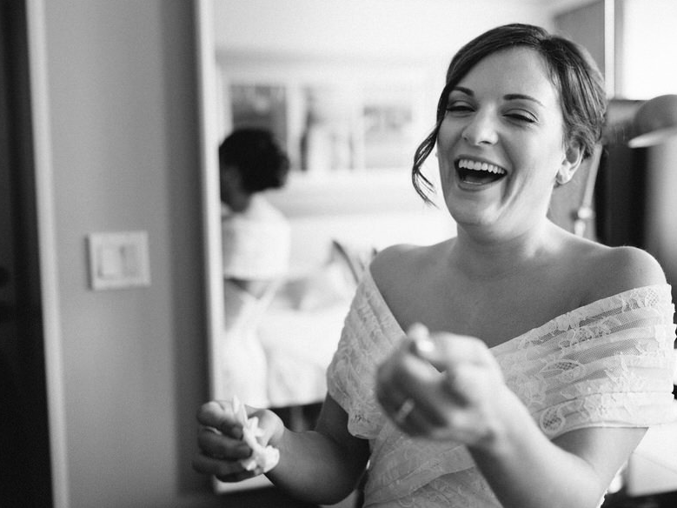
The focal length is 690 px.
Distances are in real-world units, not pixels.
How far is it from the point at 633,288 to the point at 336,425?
56 cm

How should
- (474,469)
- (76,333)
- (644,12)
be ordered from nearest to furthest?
(474,469) < (76,333) < (644,12)

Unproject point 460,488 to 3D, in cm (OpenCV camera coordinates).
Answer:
(18, 35, 101)

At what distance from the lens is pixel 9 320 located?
1429 millimetres

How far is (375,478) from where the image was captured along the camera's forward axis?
111 centimetres

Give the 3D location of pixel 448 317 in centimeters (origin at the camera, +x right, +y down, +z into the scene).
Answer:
(18, 10, 111)

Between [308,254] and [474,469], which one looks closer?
[474,469]

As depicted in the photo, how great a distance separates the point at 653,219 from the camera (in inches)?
57.9

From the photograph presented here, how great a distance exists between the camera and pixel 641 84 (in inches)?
69.9

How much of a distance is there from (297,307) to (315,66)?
0.53 metres

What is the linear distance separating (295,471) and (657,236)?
94 centimetres

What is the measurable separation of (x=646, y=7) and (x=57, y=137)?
1.47m

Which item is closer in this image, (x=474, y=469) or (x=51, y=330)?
(x=474, y=469)

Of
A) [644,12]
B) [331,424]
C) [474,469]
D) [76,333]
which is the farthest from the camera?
[644,12]

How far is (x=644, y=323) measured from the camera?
3.01 feet

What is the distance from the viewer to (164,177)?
150 centimetres

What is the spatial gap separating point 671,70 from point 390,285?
1173 mm

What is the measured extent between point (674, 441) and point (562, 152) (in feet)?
3.79

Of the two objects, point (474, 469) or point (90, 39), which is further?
point (90, 39)

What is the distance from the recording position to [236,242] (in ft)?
5.03

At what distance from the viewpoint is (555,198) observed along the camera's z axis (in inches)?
54.7

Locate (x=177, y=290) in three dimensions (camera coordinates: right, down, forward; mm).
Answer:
(-356, 80, 1528)

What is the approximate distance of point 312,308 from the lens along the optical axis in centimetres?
156
